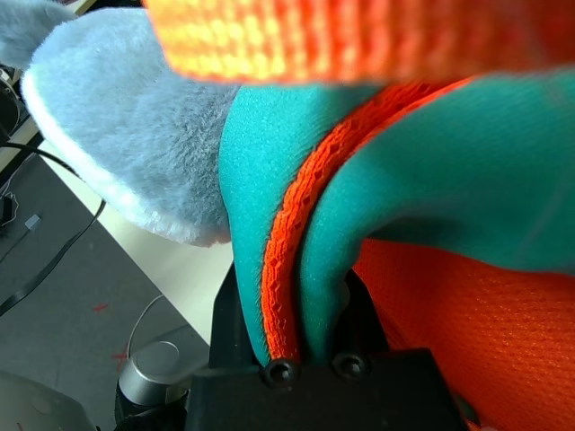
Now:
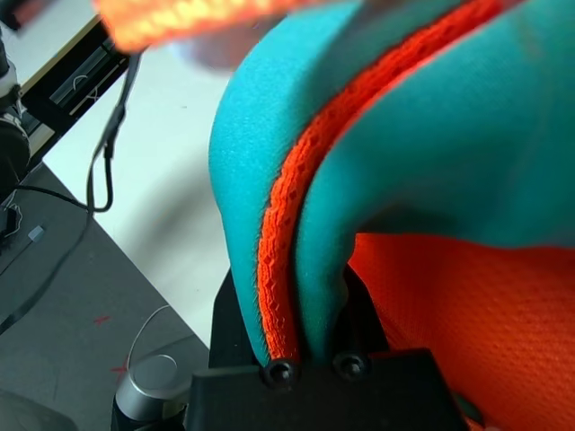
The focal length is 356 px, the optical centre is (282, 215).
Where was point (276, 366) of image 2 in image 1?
on the gripper
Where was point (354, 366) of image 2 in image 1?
on the gripper
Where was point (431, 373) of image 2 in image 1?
on the gripper
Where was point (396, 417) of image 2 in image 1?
on the gripper
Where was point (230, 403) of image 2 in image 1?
on the gripper
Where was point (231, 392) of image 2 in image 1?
on the gripper
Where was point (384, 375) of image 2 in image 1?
on the gripper
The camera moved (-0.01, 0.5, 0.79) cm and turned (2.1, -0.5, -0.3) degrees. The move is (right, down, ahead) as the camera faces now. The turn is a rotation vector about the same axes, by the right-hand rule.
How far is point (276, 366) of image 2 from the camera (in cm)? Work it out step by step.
Same point in image 1: it moves with the camera, so can't triangulate
Estimated depth ≈ 7.2 cm
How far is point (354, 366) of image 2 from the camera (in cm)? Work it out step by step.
Same point in image 1: it moves with the camera, so can't triangulate
Estimated depth ≈ 7.4 cm
